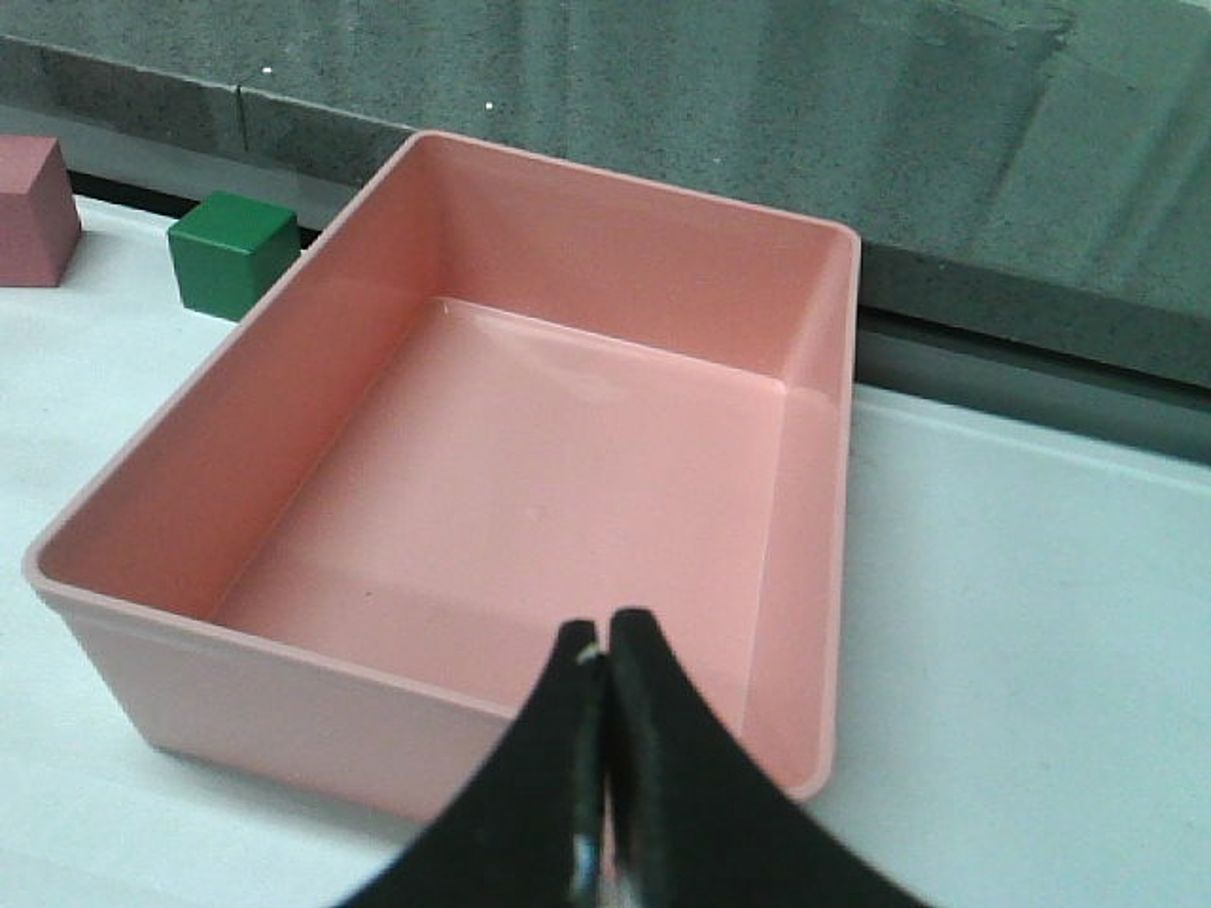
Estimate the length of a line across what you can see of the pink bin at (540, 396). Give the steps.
Actual size ≈ 23.8 cm
Edge pixels: (160, 413), (840, 570)
Size in the image = sqrt((840 - 160)^2 + (570 - 413)^2) = 698 px
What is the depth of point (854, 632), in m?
0.42
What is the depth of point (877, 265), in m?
0.50
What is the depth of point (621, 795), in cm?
9.0
